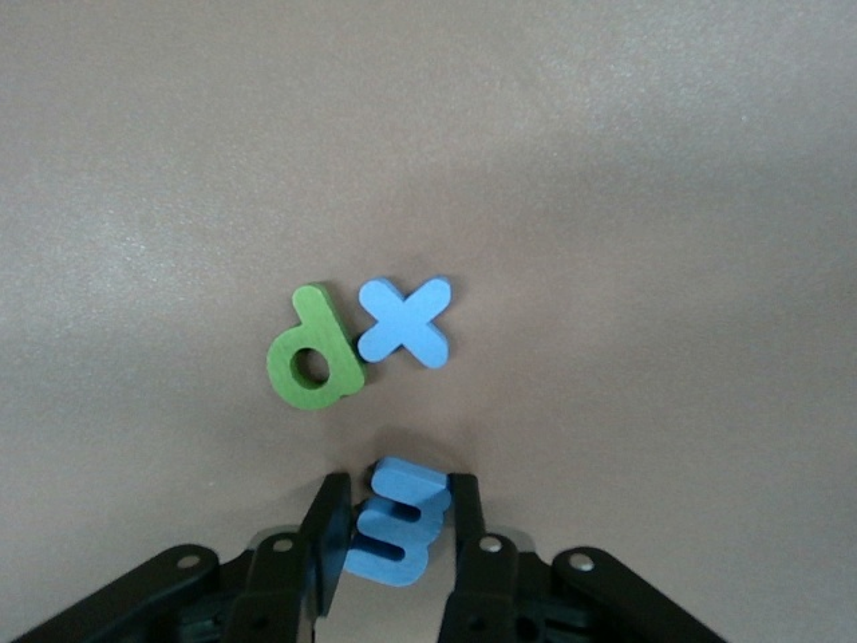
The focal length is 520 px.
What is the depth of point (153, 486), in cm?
15.5
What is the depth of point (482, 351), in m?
0.15
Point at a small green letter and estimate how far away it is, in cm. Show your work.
Position in the image: (319, 331)
Edge pixels: (268, 368), (346, 331)
Apparent size = √((346 - 268)² + (368 - 331)²) = 86 px
Real size ≈ 2.4 cm
Depth = focal length · real size / apparent size = 520 · 2.4 / 86 = 14.5 cm
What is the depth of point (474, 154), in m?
0.14
